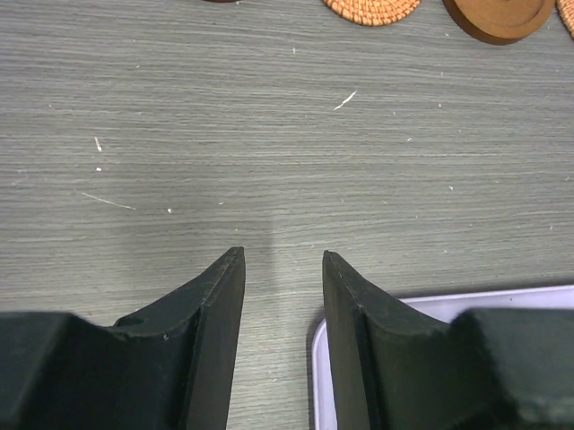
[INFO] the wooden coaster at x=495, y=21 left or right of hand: right
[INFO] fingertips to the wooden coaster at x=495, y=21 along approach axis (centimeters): 24
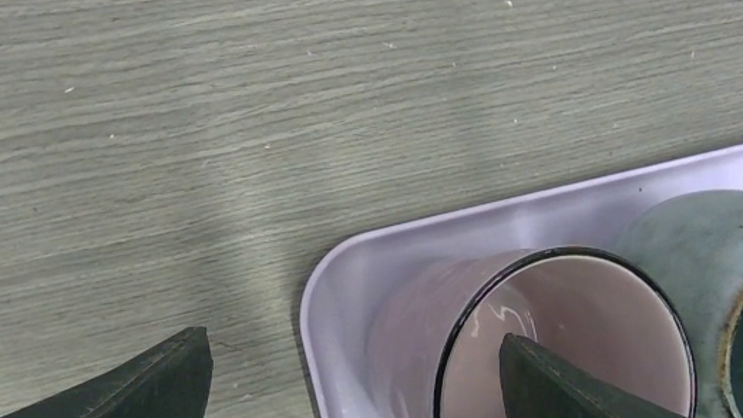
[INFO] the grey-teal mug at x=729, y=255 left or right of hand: right
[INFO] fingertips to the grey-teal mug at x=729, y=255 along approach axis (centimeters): 5
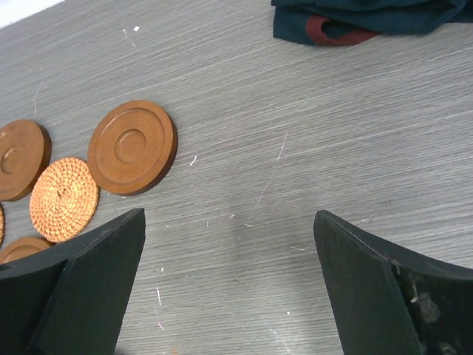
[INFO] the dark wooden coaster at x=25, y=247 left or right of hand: left
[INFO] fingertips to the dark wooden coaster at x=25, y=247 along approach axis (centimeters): 7
